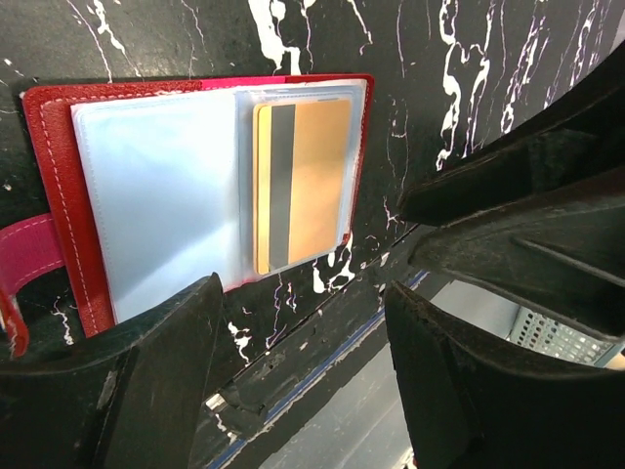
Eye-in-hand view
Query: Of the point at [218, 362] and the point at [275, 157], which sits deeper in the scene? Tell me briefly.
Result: The point at [218, 362] lies farther out.
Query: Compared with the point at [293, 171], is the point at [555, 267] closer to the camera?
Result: yes
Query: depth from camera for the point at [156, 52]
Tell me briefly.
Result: The camera is 0.134 m from the point at [156, 52].
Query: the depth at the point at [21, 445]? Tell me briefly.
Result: Estimated at 0.051 m.
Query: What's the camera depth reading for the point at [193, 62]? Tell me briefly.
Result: That's 0.144 m.
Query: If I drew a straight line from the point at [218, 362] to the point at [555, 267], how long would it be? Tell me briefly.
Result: Looks like 0.178 m.
